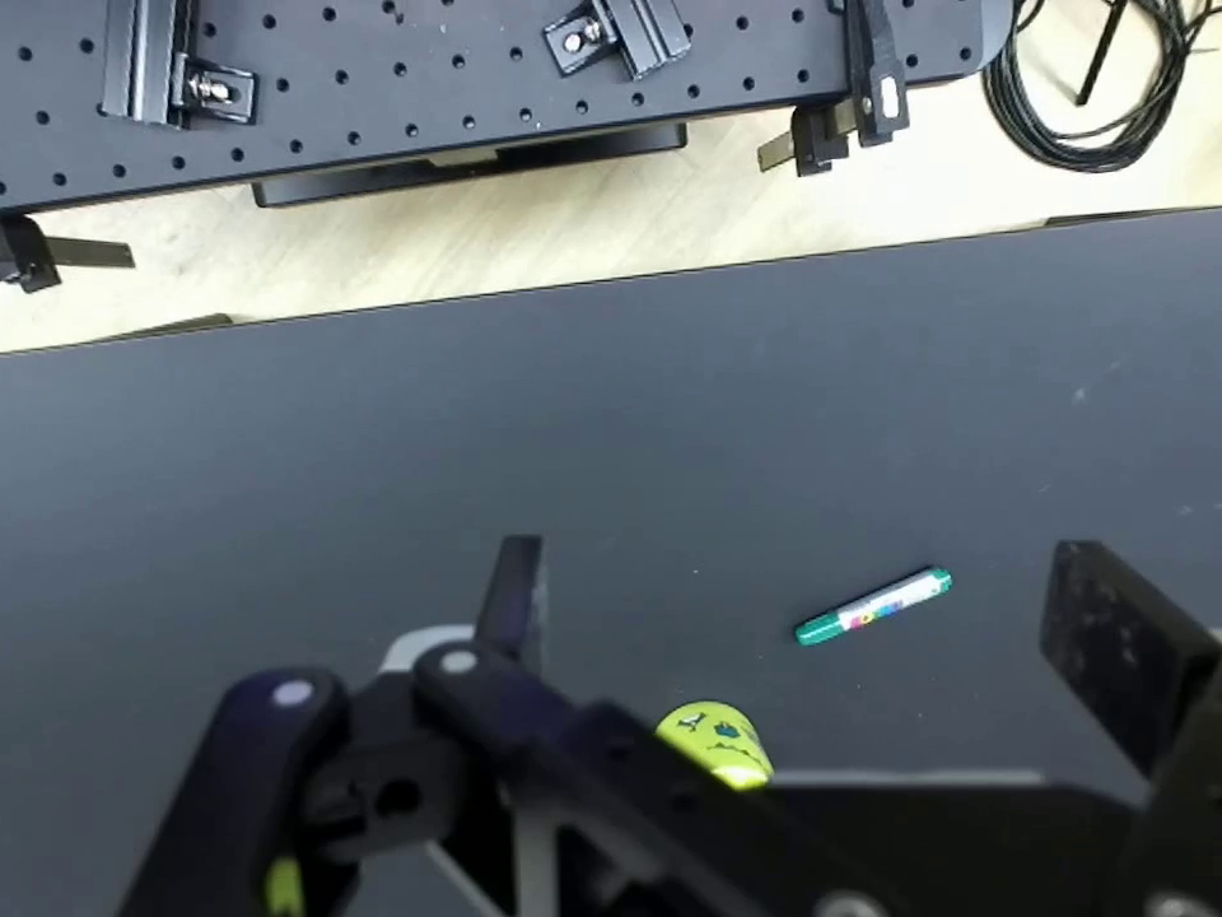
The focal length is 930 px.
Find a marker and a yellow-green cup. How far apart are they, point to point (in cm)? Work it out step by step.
Marker: pixel (919, 587), depth ≈ 68.3 cm
Yellow-green cup: pixel (709, 730), depth ≈ 66.2 cm
Gap in the image plane ≈ 18.4 cm
Depth gap = 68.3 − 66.2 = 2.1 cm
Total distance = √(gap in the image plane² + depth gap²) = √(18.4² + 2.1²) = 18.5 cm
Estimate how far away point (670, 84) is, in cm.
49.9
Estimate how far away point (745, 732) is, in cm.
67.3
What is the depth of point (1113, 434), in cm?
68.3
